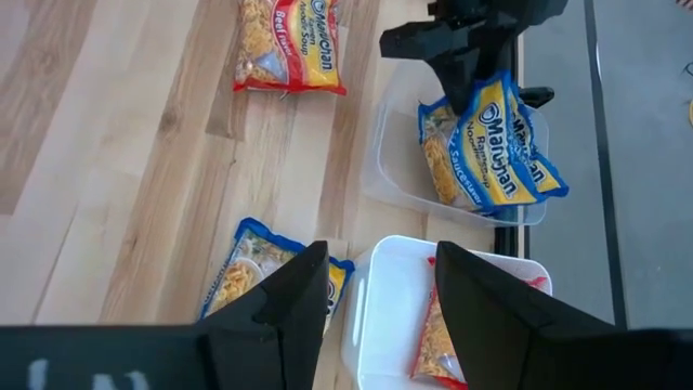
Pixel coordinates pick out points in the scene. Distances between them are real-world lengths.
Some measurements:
What's the straight distance from the spot at (648, 35) over to the spot at (415, 354)? A rough figure will do.
~264 centimeters
Pick the farther one: the spot at (140, 273) or the spot at (648, 35).
That would be the spot at (648, 35).
Figure out the depth difference between the spot at (652, 263) and the closer spot at (274, 235)
A rough figure will do.
123 centimeters.
The spot at (274, 235) is how far from the spot at (140, 273)? A rough figure will do.
Around 13 centimeters.
Guess how far the spot at (415, 354) is from the lens. A rough figure will do.
I'd say 37 centimeters.
distance from camera to the spot at (165, 270)? A rough figure will do.
Approximately 33 centimeters.
distance camera the spot at (102, 56)
A rough figure will do.
Its depth is about 35 centimeters.
